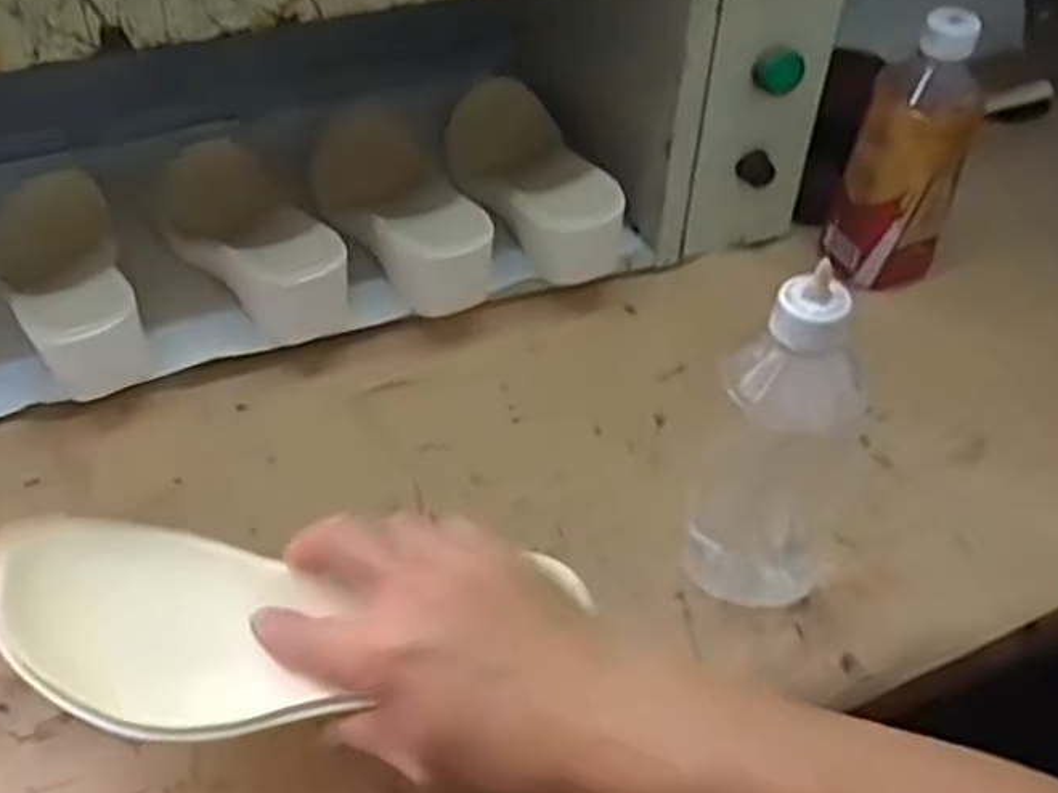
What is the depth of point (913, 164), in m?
0.585
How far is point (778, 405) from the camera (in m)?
0.429
